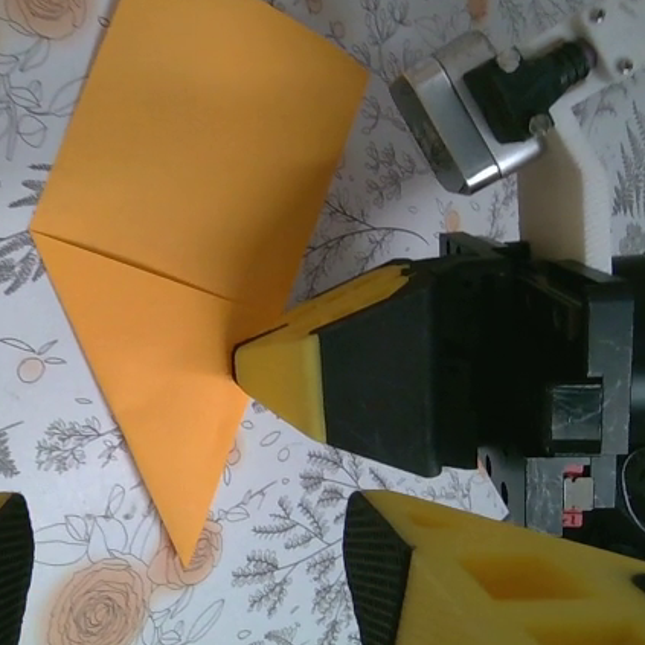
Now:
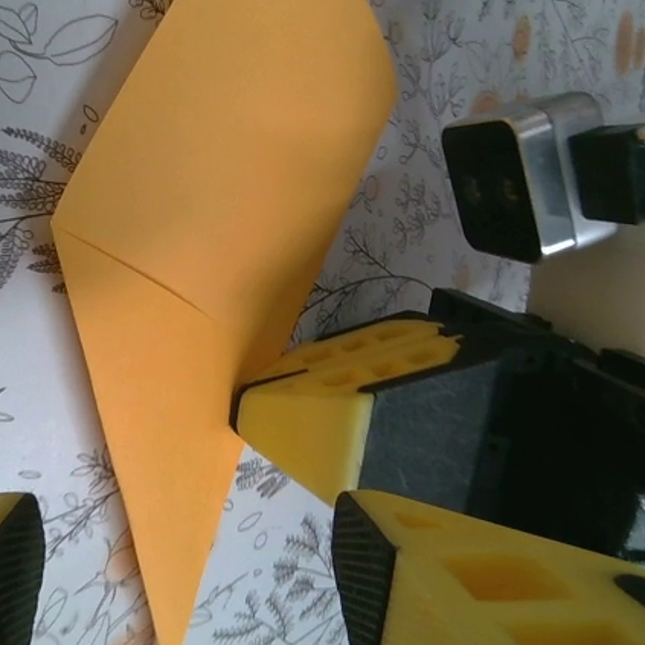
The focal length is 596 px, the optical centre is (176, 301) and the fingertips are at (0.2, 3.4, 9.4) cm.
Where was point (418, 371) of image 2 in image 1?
[363, 308]
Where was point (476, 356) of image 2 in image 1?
[412, 287]
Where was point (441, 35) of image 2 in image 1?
[386, 21]
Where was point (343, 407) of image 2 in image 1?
[297, 349]
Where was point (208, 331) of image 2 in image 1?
[187, 296]
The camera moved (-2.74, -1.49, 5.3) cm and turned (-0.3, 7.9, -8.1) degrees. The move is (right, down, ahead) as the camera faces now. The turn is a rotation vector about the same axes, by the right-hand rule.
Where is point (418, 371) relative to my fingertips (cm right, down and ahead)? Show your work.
Same point in image 1: (363, 308)
Lens distortion: small
Corrected for the turn = (363, 308) rotated by (0.3, -7.9, 8.1) degrees = (274, 324)
Disparity in x = 274 - 418 = -144 px
Pixels from centre = 274 - 176 = 98 px
Depth = (focal length * move right - pixels from centre * move ahead) / disparity = (596 * (-2.74) - 98 * 5.3) / (-144) = (-1633.04 - 519.4) / (-144) = -2152.44 / (-144) = 14.9 cm
Right of the camera = (x - centre x) * depth / focal length = (418 - 176) * 14.9 / 596 = 6.1 cm
Down from the camera = (y - centre y) * depth / focal length = (371 - 301) * 14.9 / 596 = 1.8 cm
Offset = (right, down, depth) - fingertips = (6.1, 1.8, 14.9) - (0.2, 3.4, 9.4) = (5.9, -1.6, 5.5) cm
If I closed now, would that point be between the fingertips? no
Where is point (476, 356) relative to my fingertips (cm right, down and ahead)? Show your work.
Same point in image 1: (412, 287)
Lens distortion: small
Corrected for the turn = (412, 287) rotated by (0.3, -7.9, 8.1) degrees = (321, 311)
Disparity in x = 321 - 476 = -155 px
Pixels from centre = 321 - 176 = 145 px
Depth = (focal length * move right - pixels from centre * move ahead) / disparity = (596 * (-2.74) - 145 * 5.3) / (-155) = (-1633.04 - 768.5) / (-155) = -2401.54 / (-155) = 15.5 cm
Right of the camera = (x - centre x) * depth / focal length = (476 - 176) * 15.5 / 596 = 7.8 cm
Down from the camera = (y - centre y) * depth / focal length = (356 - 301) * 15.5 / 596 = 1.4 cm
Offset = (right, down, depth) - fingertips = (7.8, 1.4, 15.5) - (0.2, 3.4, 9.4) = (7.6, -2.0, 6.1) cm
If I closed now, would that point be between the fingertips? no
